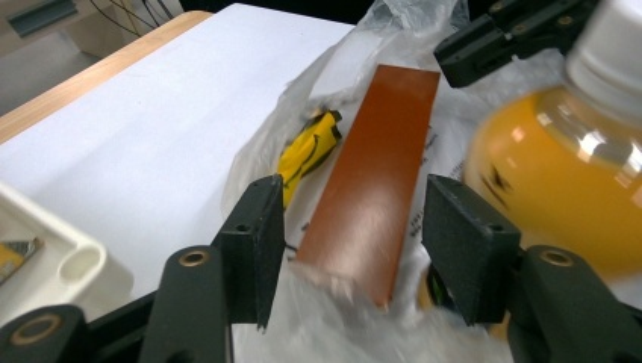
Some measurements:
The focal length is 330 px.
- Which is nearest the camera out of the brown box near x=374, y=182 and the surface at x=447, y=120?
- the brown box near x=374, y=182
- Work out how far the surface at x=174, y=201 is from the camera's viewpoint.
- ~251 millimetres
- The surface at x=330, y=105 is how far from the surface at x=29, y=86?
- ~1913 millimetres
